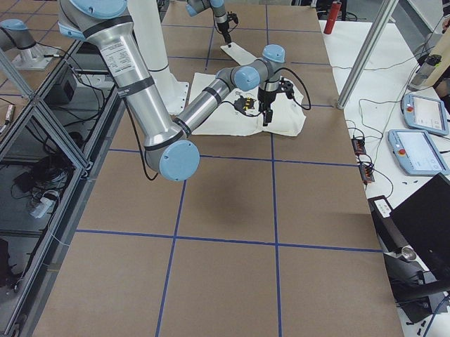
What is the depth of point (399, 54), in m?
1.941
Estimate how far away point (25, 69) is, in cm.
166.6
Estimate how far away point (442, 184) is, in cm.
78.0
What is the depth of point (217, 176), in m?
1.181
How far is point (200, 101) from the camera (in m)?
0.892
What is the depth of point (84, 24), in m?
0.552
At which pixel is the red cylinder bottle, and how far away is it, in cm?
(335, 10), 194.4 cm
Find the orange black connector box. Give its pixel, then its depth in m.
(359, 147), 1.377 m
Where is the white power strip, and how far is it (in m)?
(40, 211), 1.843 m
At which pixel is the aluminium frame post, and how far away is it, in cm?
(386, 11), 102.1 cm
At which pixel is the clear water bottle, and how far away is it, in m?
(425, 70), 1.628 m
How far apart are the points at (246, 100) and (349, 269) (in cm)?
97.0
